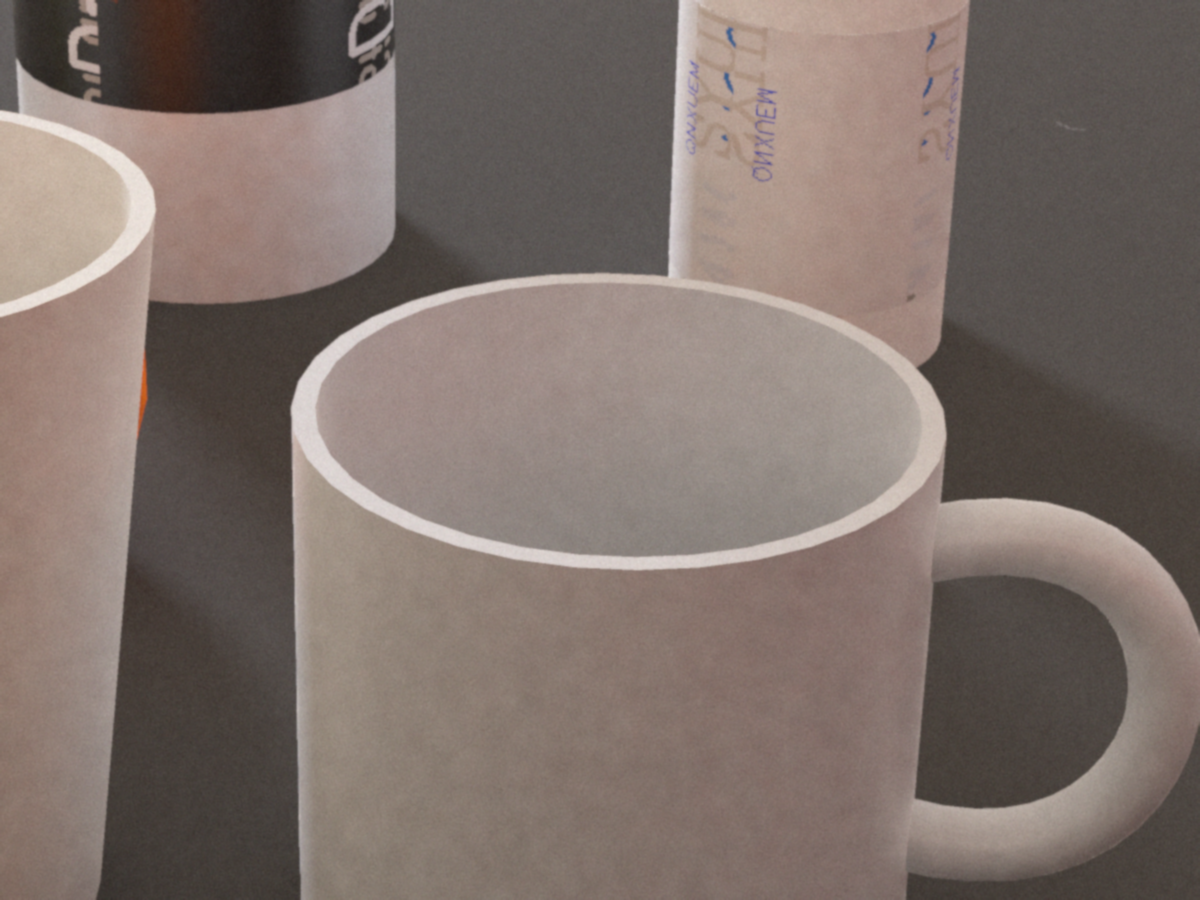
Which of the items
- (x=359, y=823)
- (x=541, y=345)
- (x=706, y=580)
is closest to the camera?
(x=706, y=580)

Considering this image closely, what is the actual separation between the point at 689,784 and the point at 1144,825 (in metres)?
0.112

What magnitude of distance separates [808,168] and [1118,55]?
21.0 centimetres

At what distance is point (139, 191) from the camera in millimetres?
415

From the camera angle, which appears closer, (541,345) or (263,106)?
(541,345)

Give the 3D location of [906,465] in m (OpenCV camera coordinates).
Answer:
(0.041, 0.002, 0.424)

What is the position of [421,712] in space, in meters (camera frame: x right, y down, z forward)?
(-0.022, 0.032, 0.393)

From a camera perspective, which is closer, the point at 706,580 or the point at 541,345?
the point at 706,580

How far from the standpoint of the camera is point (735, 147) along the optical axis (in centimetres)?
58.8

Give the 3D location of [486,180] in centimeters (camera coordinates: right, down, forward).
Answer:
(-2.5, -5.8, 69.0)

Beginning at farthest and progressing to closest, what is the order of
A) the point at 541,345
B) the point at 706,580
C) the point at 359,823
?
the point at 541,345
the point at 359,823
the point at 706,580

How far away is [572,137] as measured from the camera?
713 millimetres

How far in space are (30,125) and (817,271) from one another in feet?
0.651

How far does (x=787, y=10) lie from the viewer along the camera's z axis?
0.571 meters

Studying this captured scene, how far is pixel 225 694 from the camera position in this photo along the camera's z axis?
0.502 meters

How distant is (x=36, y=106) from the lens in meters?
0.628

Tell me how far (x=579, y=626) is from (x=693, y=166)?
0.232 m

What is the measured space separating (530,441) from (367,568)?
7.1cm

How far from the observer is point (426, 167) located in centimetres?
69.5

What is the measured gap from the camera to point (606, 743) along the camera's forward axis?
386 millimetres

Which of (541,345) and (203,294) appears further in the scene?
(203,294)

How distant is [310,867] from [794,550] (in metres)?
0.090

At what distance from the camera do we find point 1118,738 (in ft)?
1.392
